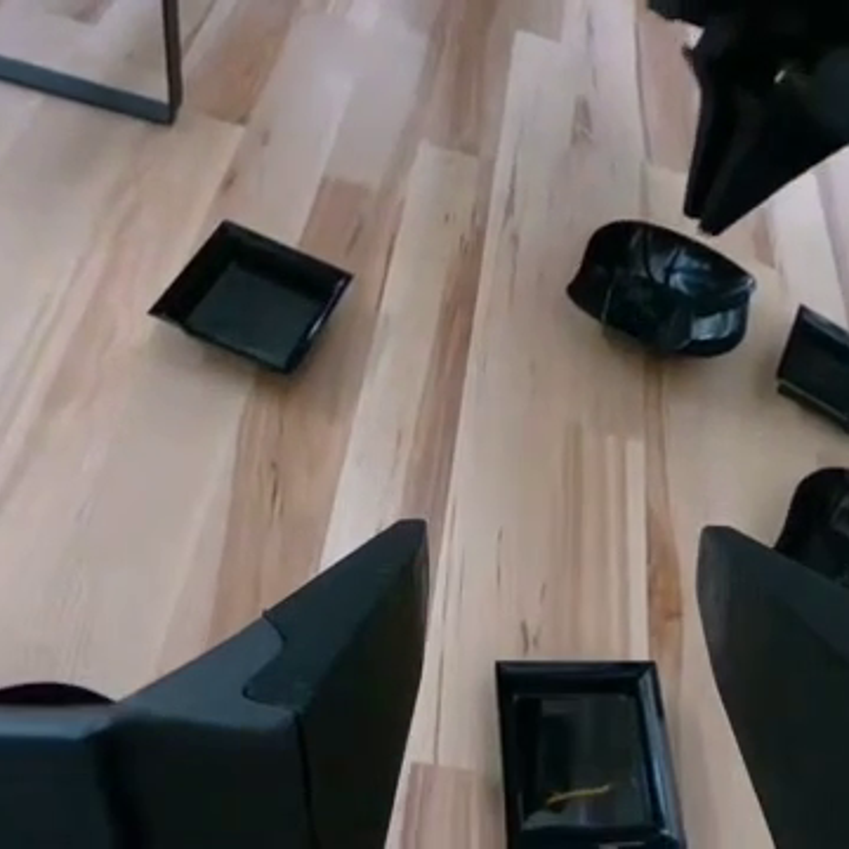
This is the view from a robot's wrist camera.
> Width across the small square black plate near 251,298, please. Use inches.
About 2.3 inches
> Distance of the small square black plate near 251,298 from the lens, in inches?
About 13.0 inches
